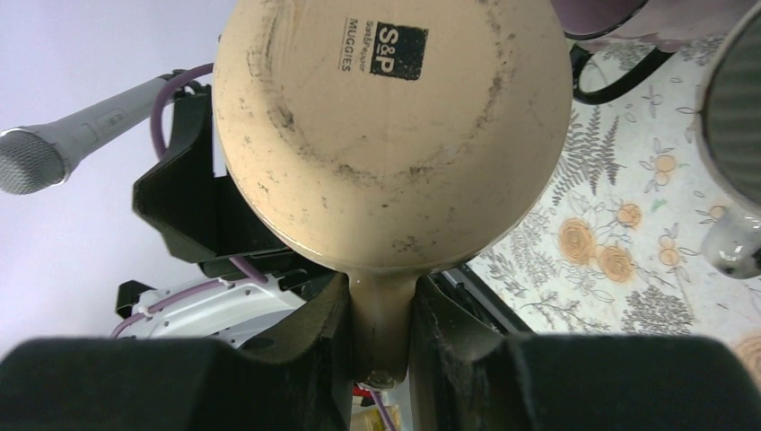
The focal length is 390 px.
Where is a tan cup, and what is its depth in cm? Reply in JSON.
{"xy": [392, 102], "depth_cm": 8.1}
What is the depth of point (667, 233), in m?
0.25
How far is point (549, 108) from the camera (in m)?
0.09
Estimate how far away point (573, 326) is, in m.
0.34
